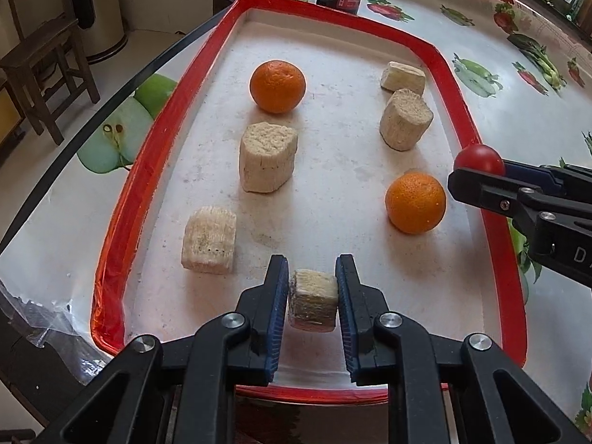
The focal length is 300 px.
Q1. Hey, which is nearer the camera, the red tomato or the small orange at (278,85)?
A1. The red tomato

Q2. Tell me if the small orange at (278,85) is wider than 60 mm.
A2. No

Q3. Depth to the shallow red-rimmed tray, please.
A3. Approximately 114 mm

